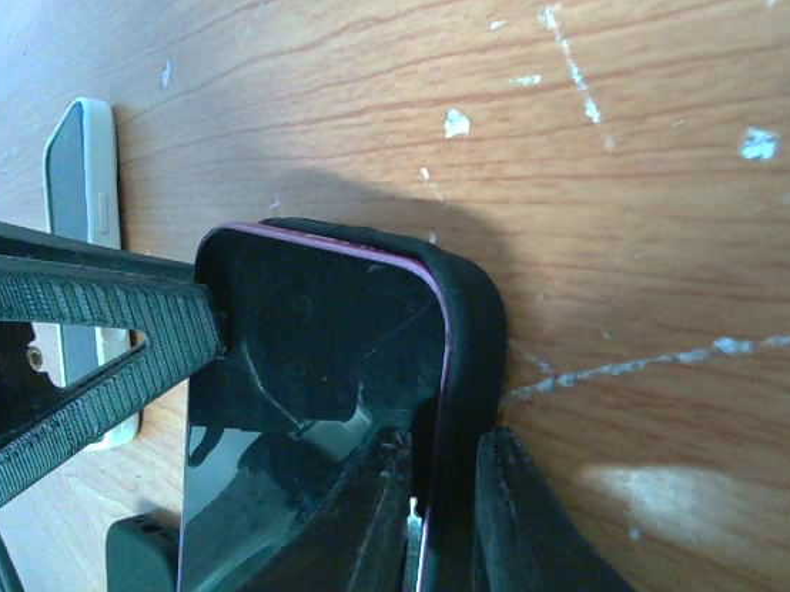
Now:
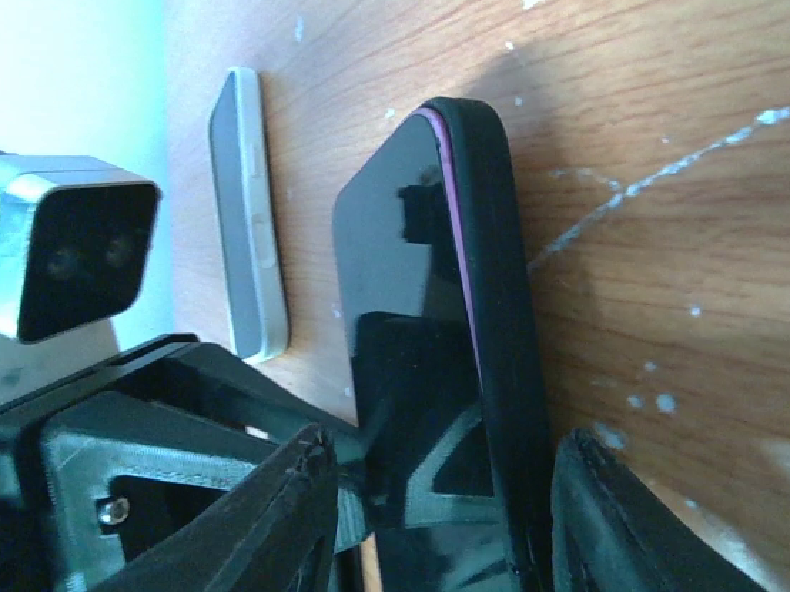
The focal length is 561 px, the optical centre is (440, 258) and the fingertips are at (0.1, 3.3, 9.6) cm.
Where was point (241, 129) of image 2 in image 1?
[88, 172]
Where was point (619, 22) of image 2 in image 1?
[558, 187]
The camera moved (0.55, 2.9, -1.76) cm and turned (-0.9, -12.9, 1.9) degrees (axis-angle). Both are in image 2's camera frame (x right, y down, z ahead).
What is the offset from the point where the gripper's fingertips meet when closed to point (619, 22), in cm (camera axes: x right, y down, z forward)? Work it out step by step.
In image 1: (558, 187)
Lens distortion: small
Without the rotation = (558, 187) rotated by (0.9, 12.9, -1.9) degrees = (697, 166)
Disparity in y = 166 − 22 = 144 px
Pixels from centre = 166 − 258 = -92 px
Depth = (focal length × move down − pixels from centre × move ahead) / disparity = (561 × 2.9 − (-92) × (-1.76)) / 144 = (1626.9 − 161.92) / 144 = 1464.98 / 144 = 10.2 cm
Right of the camera = (x − centre x) × depth / focal length = (619 − 440) × 10.2 / 561 = 3.3 cm
Down from the camera = (y − centre y) × depth / focal length = (22 − 258) × 10.2 / 561 = -4.3 cm
From the fingertips = (right, down, depth) − fingertips = (3.3, -4.3, 10.2) − (0.1, 3.3, 9.6) = (3.2, -7.6, 0.6) cm
Between the fingers? no
